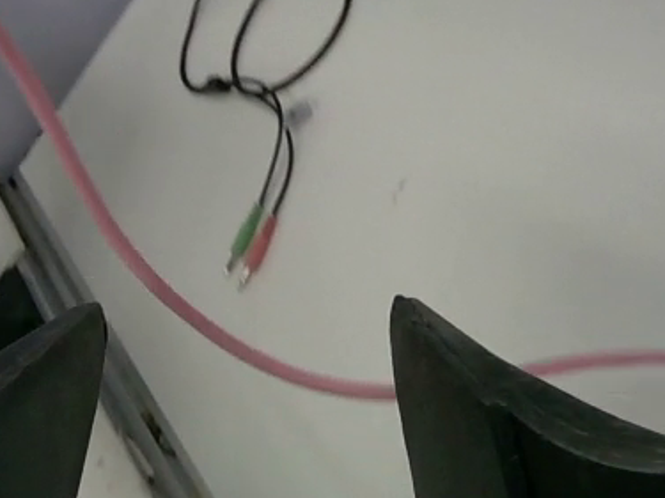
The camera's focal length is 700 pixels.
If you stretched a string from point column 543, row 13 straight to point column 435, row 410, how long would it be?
0.294 m or so.
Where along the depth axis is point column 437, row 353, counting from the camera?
The camera is 0.113 m from point column 437, row 353.
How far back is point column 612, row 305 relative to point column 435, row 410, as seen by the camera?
I'd say 0.167 m.
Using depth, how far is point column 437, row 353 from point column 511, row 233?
roughly 0.217 m
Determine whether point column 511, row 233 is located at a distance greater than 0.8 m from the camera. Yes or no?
No.
